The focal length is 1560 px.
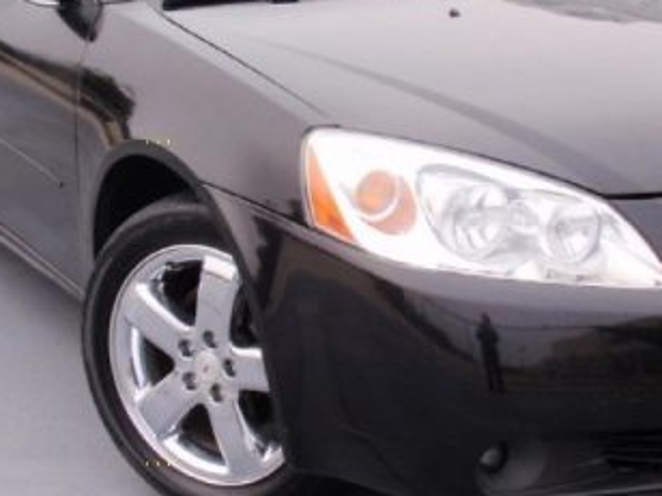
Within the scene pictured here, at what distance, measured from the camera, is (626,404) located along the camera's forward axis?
2.66 metres

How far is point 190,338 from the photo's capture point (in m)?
3.24

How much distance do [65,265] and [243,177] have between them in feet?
3.42

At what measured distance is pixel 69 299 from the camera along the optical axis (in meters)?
4.78

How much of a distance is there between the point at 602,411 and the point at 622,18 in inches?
45.3

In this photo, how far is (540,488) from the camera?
2.75 metres

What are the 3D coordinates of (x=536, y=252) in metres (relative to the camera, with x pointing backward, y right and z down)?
(-2.70, 0.36, 0.01)

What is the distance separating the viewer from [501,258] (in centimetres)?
270

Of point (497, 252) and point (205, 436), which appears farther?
point (205, 436)

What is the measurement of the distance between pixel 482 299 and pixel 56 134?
4.80ft

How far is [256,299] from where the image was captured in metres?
2.94

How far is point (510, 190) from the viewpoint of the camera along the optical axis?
8.98 feet

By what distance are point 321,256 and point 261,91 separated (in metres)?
0.42

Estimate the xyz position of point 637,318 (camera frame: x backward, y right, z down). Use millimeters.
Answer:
(-2629, 518, 120)

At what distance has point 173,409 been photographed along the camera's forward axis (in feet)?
10.9

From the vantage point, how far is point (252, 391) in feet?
10.4

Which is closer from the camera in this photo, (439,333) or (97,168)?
(439,333)

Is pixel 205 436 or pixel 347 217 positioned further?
pixel 205 436

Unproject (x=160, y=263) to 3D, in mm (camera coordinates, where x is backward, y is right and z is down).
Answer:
(-3300, -358, 31)

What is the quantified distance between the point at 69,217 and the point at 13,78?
44 centimetres

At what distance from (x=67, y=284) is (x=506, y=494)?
1.54 m
